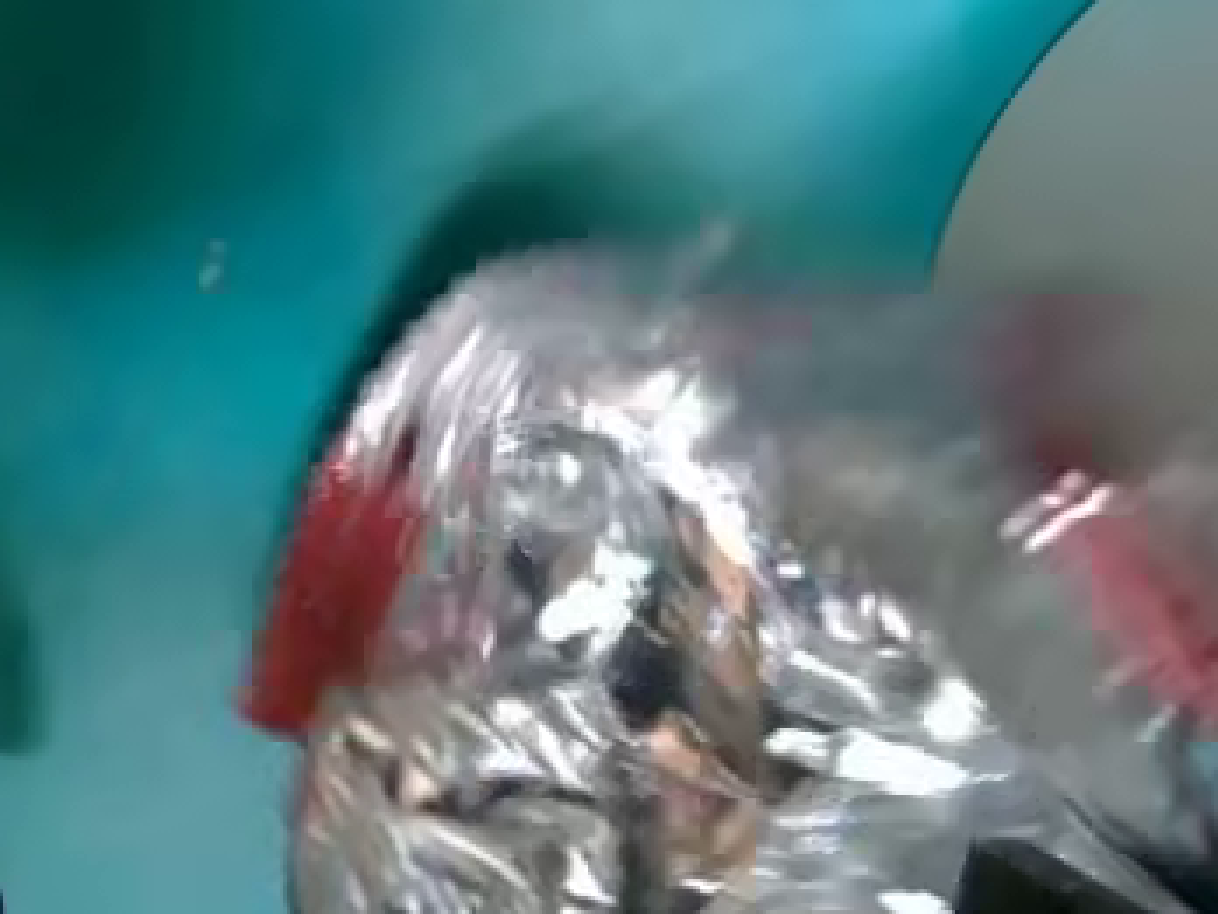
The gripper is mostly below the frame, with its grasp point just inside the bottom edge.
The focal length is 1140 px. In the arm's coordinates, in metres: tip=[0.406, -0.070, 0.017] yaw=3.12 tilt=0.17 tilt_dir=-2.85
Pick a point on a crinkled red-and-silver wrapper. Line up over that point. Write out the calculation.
Crinkled red-and-silver wrapper: pixel (652, 719)
Spot straight below the gripper: (468, 871)
Gap right in the picture: about 0.016 m
Gap up in the picture: about 0.013 m
Picture right, in the arm's axes = (cos(yaw), sin(yaw)) = (cos(3.12), sin(3.12)) = (-1.000, 0.022)
Picture up, in the arm's axes = (-sin(yaw), cos(yaw)) = (-0.022, -1.000)
Move = gap right * picture right + gap up * picture up = 0.016 * (-1.000, 0.022) + 0.013 * (-0.022, -1.000) = (-0.016, -0.013) m
Goal = tip + move = (0.406, -0.070) + (-0.016, -0.013) = (0.390, -0.083) m
Distance to move = sqrt((-0.016)^2 + (-0.013)^2) = 0.021 m
Lined up before the move (within 0.02 m)? 0.021 >= 0.02, so no
